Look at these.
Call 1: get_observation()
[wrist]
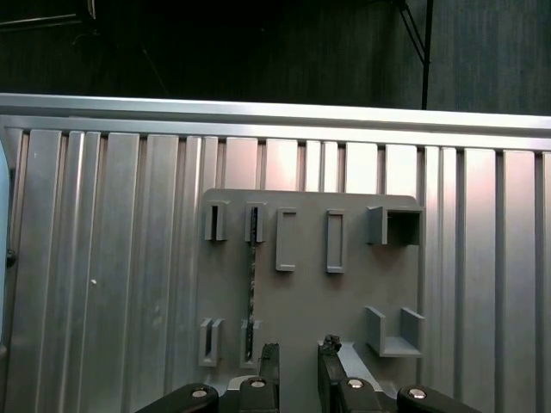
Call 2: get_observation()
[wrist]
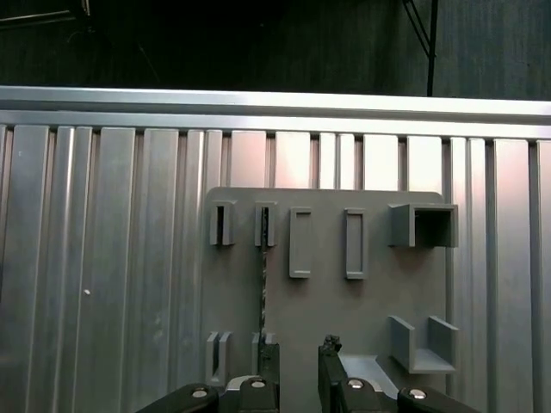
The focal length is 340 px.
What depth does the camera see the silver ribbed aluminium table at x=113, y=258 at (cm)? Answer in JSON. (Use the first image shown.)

{"answer_cm": 33.0}

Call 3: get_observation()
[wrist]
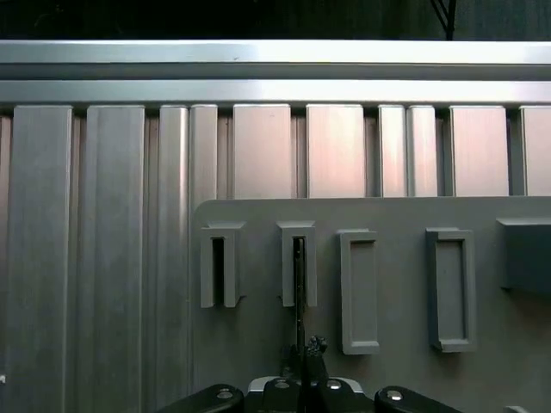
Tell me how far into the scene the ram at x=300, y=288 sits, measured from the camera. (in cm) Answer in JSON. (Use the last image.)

{"answer_cm": 15.6}

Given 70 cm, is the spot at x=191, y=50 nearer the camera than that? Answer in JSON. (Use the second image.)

{"answer": false}

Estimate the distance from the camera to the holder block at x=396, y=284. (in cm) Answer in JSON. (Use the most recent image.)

{"answer_cm": 17.4}

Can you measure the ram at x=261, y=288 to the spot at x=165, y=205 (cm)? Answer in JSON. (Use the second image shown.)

{"answer_cm": 11.1}

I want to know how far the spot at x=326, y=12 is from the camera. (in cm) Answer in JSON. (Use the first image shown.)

{"answer_cm": 122.7}

